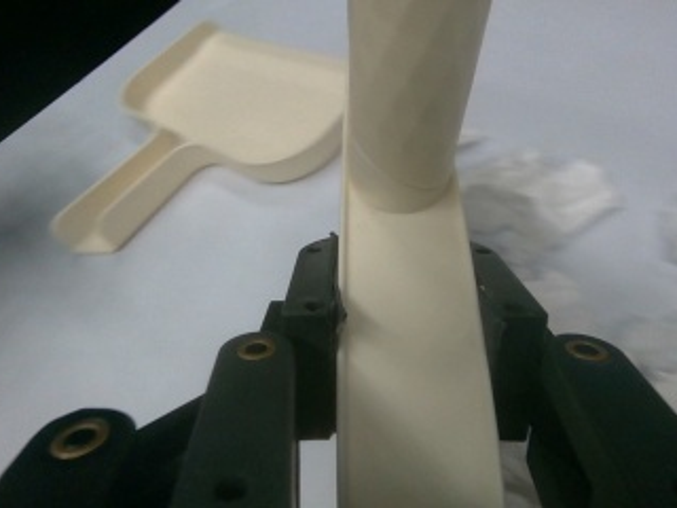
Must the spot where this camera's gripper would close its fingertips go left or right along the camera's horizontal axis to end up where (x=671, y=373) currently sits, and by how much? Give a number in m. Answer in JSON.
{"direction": "right", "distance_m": 0.094}

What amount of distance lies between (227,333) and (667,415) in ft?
0.558

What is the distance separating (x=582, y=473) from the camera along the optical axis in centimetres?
5.8

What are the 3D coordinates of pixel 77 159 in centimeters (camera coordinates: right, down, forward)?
(-17.7, -6.4, 31.5)

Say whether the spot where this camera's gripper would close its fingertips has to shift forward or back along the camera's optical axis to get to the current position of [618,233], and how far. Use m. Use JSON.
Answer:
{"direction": "forward", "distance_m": 0.060}

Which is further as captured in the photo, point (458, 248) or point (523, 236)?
point (523, 236)

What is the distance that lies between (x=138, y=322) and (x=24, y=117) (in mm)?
296

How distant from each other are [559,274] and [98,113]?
1.087 feet

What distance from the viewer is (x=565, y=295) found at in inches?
6.47

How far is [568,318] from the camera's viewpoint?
159 millimetres

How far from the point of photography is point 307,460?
16.1 centimetres

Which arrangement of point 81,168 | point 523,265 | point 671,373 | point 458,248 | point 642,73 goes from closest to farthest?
point 458,248, point 671,373, point 523,265, point 642,73, point 81,168

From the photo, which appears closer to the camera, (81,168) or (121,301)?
(121,301)

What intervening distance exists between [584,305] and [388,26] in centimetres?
13.2

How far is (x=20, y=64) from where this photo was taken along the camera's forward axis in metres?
0.404

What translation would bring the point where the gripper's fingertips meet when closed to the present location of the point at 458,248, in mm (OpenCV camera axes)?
(13, -7, -20)

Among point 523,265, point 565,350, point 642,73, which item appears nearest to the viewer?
point 565,350

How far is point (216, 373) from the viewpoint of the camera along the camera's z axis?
67mm

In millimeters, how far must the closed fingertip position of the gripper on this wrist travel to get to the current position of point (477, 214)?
100

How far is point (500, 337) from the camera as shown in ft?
0.251

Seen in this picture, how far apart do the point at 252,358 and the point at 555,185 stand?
0.168 metres

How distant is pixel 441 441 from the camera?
71mm

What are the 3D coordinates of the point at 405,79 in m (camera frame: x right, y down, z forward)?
(0.011, -0.029, 0.075)

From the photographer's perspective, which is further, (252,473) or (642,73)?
(642,73)

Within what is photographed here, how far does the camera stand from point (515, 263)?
0.583 feet

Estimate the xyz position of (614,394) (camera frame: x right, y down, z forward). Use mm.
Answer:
(37, 19, 60)
